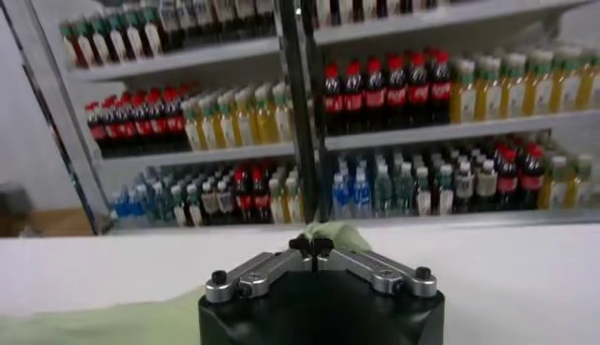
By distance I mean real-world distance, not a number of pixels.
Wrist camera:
Going straight from the spot at (421, 22) to the spot at (263, 87) covers fifty-seven centimetres.
Of the spot at (314, 100) and the spot at (27, 117), the one farther from the camera is the spot at (27, 117).
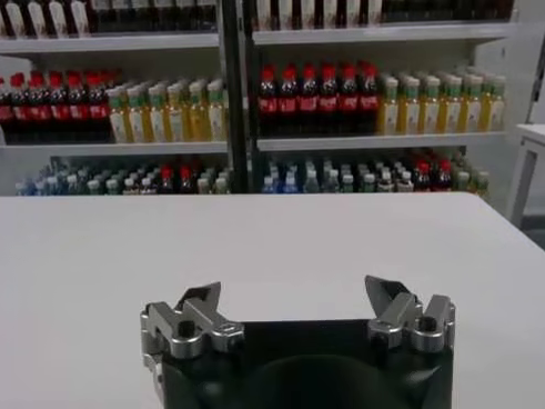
Going straight from the spot at (320, 277) to the spot at (103, 256) covers twenty-eight centimetres.
Of the spot at (320, 277) and the spot at (103, 256), the one farther from the camera is the spot at (103, 256).
